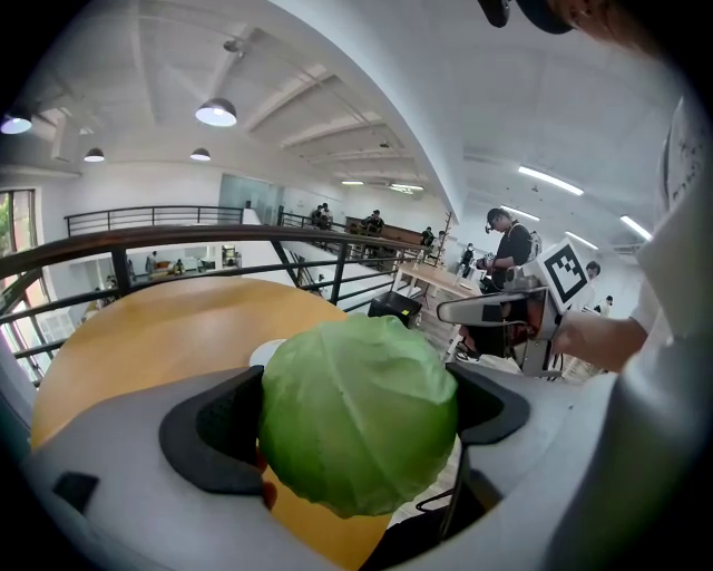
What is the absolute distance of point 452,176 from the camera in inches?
117.81

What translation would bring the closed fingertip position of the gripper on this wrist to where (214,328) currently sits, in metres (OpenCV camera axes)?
(-0.408, 0.073, 0.276)

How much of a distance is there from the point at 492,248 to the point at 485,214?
121.6 centimetres

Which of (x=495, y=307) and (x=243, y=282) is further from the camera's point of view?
(x=243, y=282)

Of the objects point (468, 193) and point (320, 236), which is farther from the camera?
point (468, 193)

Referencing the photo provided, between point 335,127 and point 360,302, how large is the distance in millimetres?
4709

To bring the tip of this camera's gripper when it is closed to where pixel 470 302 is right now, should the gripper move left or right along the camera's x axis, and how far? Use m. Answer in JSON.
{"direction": "right", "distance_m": 0.134}

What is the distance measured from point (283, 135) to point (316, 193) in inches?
124.21

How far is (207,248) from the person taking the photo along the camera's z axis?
4.63 meters

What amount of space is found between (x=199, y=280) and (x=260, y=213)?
7.02 m

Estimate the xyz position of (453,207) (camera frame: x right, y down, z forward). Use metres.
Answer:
(2.544, -1.976, 3.785)

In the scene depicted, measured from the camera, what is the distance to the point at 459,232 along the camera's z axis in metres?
5.48

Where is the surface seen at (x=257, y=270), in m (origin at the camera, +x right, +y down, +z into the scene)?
(-0.568, -0.079, 0.892)

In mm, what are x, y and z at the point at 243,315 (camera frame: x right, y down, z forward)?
(-362, 100, 478)

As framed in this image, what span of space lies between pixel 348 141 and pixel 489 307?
591.0cm

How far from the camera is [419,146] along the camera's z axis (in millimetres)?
1532

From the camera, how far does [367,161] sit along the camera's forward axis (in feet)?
17.21

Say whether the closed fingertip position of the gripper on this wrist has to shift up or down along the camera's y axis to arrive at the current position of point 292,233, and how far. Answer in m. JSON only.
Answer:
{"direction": "up", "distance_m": 0.352}

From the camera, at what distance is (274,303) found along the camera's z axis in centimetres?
58.8

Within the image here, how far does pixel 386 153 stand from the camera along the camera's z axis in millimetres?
4329

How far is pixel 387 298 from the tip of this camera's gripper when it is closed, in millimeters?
1514

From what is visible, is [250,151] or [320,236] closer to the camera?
[320,236]

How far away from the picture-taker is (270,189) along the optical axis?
19.602 feet

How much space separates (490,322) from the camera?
16.8cm

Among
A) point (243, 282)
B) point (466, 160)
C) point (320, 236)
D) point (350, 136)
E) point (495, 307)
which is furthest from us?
point (350, 136)

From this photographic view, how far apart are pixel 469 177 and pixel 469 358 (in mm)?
5129

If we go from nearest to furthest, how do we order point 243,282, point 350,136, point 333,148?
point 243,282 < point 350,136 < point 333,148
